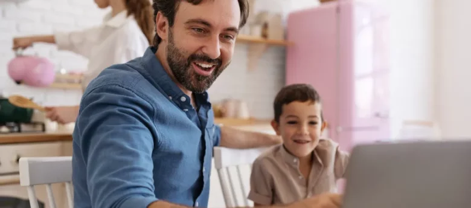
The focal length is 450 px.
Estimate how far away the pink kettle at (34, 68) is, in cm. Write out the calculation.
Endpoints: (7, 68), (55, 73)
Real span ≈ 22.5 cm
Apparent span = √((55 − 7)² + (73 − 68)²) = 48 px
Depth = focal length × real span / apparent span = 450 × 22.5 / 48 = 210.9 cm
